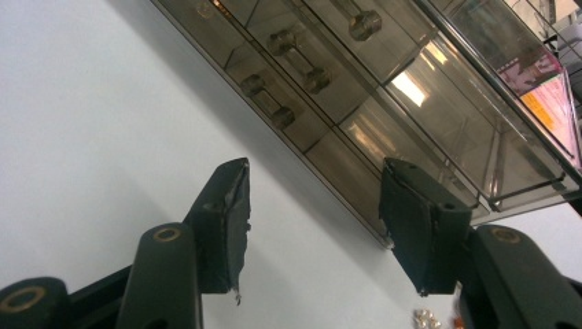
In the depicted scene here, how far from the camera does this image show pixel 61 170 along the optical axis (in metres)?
0.124

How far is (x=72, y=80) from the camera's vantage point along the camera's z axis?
0.142 metres

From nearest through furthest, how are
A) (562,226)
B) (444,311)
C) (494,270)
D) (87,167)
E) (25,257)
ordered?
(494,270) < (25,257) < (87,167) < (444,311) < (562,226)

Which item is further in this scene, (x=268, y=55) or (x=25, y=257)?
(x=268, y=55)

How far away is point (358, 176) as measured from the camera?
0.170 m

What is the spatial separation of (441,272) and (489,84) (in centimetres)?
7.6

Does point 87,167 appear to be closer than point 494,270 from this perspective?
No

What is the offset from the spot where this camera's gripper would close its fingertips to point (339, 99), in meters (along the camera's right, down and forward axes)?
(0.016, -0.039, 0.037)

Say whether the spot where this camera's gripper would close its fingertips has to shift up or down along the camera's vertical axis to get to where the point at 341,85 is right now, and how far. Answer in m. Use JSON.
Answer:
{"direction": "up", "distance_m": 0.045}

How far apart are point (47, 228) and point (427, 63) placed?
162mm

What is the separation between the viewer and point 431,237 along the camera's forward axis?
0.070 metres

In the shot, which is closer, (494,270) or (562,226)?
(494,270)

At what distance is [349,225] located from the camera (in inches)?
7.24

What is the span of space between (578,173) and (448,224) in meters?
0.083

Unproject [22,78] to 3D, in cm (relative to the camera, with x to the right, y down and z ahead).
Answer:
(-11.9, -3.8, 13.1)

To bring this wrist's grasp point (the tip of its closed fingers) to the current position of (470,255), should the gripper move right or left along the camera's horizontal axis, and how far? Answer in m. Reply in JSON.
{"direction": "right", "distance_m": 0.031}

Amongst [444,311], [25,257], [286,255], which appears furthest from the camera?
[444,311]

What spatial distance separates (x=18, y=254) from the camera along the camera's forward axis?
107 mm

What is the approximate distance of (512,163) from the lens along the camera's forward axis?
12.1 centimetres

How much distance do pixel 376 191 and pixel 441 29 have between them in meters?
0.089

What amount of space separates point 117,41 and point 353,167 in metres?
0.147

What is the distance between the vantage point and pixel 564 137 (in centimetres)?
12.5

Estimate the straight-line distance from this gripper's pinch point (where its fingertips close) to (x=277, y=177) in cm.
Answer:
6.4

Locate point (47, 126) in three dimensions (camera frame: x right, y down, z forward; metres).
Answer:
(-0.105, -0.016, 0.128)

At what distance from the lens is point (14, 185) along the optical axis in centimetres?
11.4

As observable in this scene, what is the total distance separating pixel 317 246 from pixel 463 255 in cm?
10.5

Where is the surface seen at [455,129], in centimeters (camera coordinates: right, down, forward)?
(7.0, -1.5, 12.7)
